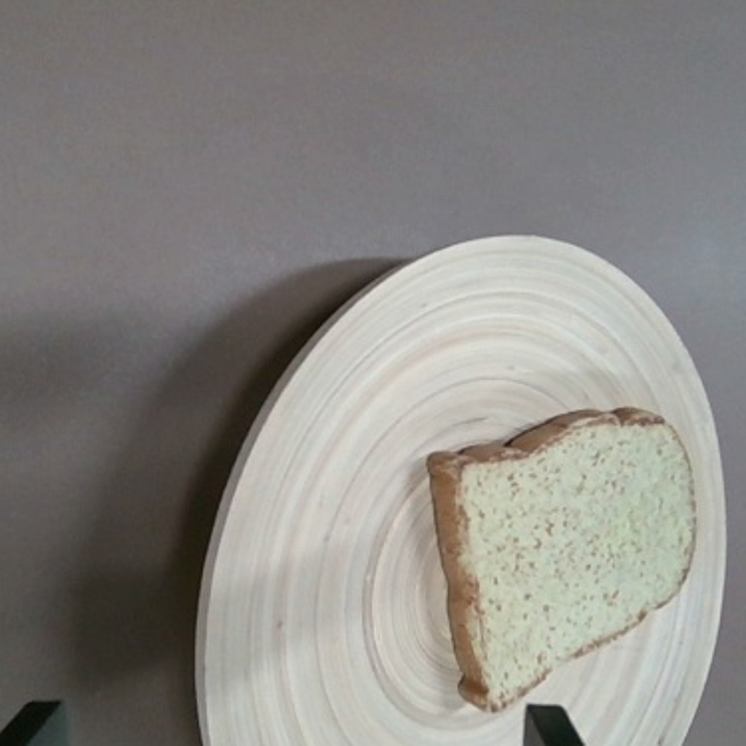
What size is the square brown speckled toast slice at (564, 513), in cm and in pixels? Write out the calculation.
Actual span ~ 11.1 cm
Edges: (550, 420), (587, 651)
Span in pixels = sqrt((587 - 550)**2 + (651 - 420)**2) = 234 px
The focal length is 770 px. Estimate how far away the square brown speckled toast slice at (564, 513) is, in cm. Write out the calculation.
Depth = focal length * actual span / span in pixels = 770 * 11.1 / 234 = 36.5 cm
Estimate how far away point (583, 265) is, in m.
0.330
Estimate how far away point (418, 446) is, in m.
0.318
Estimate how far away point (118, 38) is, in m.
0.251
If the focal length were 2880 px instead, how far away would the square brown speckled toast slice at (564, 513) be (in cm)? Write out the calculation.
Depth = focal length * actual span / span in pixels = 2880 * 11.1 / 234 = 136.6 cm
